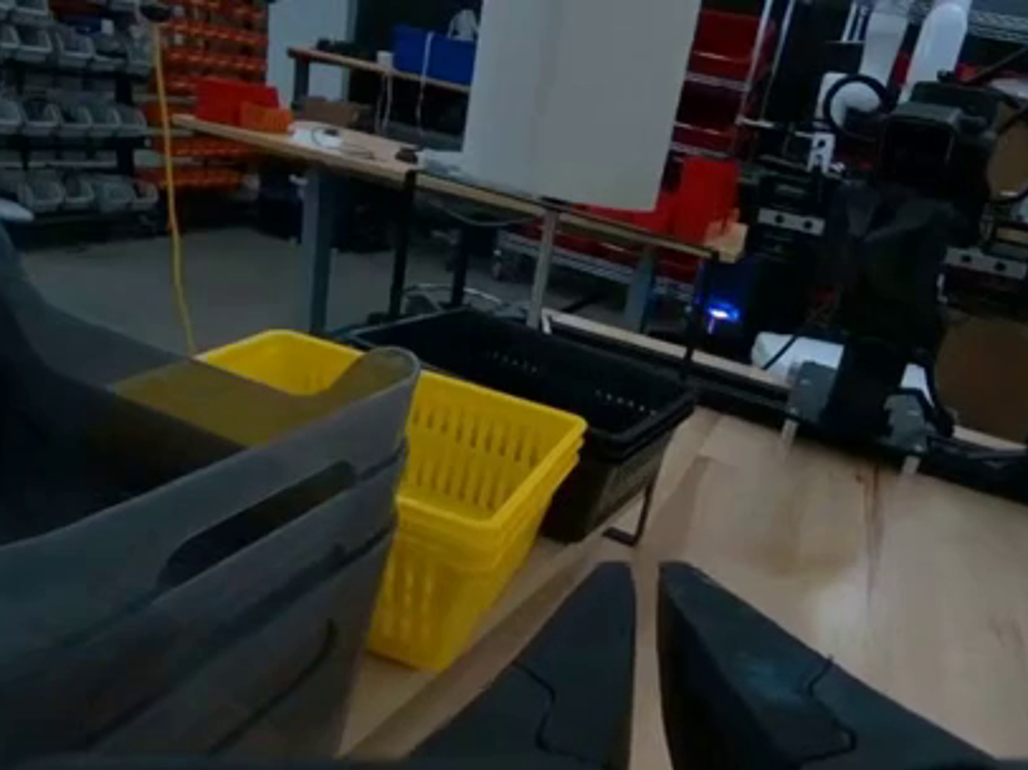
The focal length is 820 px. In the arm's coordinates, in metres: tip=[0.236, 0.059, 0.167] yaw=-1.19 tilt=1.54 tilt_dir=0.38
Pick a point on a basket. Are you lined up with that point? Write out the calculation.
Basket: pixel (489, 441)
Going straight down, the gripper lands: below the picture
Offset right in the picture ≈ -0.036 m
Offset up in the picture ≈ 0.238 m
Picture right, in the arm's axes = (cos(yaw), sin(yaw)) = (cos(-1.19), sin(-1.19)) = (0.372, -0.928)
Picture up, in the arm's axes = (-sin(yaw), cos(yaw)) = (0.928, 0.372)
Move = offset right * picture right + offset up * picture up = -0.036 * (0.372, -0.928) + 0.238 * (0.928, 0.372) = (0.207, 0.122) m
New position = tip + move = (0.236, 0.059) + (0.207, 0.122) = (0.443, 0.181) m
Length of the move = sqrt(0.207^2 + 0.122^2) = 0.240 m
Lined up (within 0.02 m)? 0.240 >= 0.02, so no
